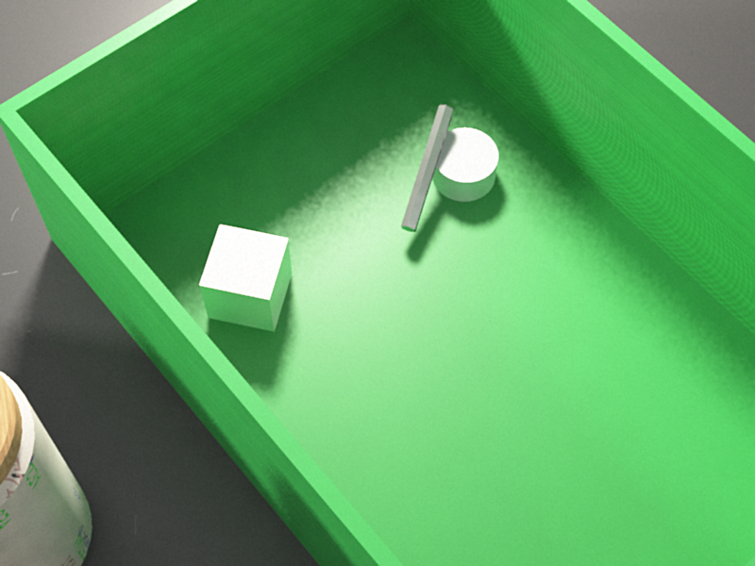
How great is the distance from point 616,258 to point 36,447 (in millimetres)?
331

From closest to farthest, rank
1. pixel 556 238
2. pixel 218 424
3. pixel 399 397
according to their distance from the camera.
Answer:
pixel 218 424 → pixel 399 397 → pixel 556 238

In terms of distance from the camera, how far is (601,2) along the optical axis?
0.781 meters

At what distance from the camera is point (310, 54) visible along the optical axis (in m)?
0.729

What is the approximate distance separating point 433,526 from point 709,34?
354 mm

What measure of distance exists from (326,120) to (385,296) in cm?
12.1

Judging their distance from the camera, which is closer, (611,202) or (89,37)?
(611,202)

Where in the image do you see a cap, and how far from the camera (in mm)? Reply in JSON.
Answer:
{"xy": [466, 165], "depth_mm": 695}

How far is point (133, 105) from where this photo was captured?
0.651 metres

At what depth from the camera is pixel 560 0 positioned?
63.1 cm

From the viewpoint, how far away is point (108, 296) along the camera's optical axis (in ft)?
2.146

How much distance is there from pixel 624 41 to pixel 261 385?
0.250m

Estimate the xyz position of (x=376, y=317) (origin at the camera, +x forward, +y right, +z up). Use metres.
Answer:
(0.673, -0.001, -0.018)

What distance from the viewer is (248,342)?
26.22 inches

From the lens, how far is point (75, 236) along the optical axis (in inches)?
24.45

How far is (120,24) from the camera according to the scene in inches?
30.37

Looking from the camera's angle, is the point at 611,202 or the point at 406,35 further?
the point at 406,35

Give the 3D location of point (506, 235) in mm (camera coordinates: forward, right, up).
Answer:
(697, 71, 26)
